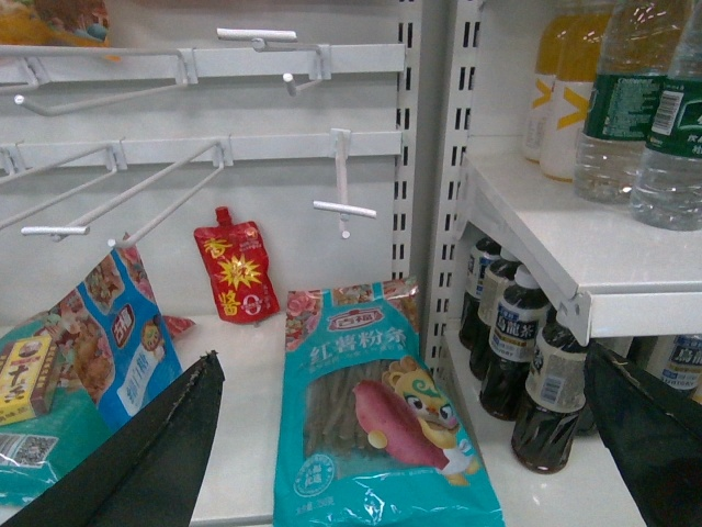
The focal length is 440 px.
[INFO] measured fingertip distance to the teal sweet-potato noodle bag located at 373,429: 35.7 cm
